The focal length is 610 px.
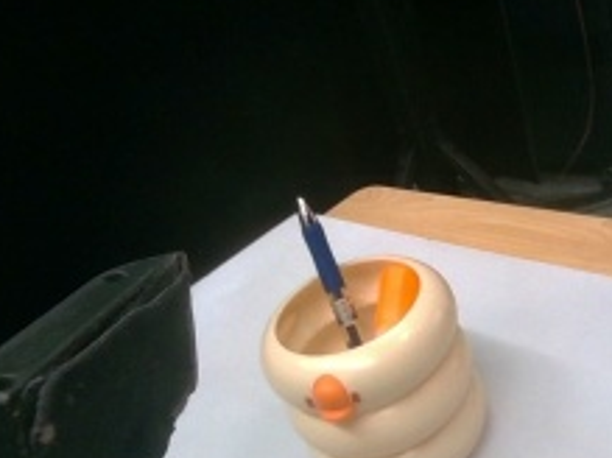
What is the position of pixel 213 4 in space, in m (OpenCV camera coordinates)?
(-0.181, -0.461, 1.307)

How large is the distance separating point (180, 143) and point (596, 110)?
3.258ft

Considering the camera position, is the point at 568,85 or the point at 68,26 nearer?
the point at 68,26

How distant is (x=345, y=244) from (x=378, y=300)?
10.00 inches

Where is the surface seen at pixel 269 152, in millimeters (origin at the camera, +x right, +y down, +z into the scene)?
(-77, -177, 1445)

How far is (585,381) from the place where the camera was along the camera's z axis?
1.061ft

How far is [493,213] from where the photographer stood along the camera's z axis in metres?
0.566

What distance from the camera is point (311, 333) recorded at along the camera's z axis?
1.140 feet

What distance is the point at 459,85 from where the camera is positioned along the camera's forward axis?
1574 mm

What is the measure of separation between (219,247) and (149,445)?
52.31 inches

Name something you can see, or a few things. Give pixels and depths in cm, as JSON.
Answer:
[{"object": "blue pen", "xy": [322, 263], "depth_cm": 33.3}, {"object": "cream ringed cup", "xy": [375, 400], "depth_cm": 27.2}]

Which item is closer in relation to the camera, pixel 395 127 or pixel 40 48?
pixel 40 48

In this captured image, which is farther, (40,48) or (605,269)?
(40,48)

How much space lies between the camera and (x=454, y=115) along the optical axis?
5.334ft

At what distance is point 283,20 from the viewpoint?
55.66 inches

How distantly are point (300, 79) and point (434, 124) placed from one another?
15.87 inches

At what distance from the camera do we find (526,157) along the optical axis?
1.565m

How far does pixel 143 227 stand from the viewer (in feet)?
4.240
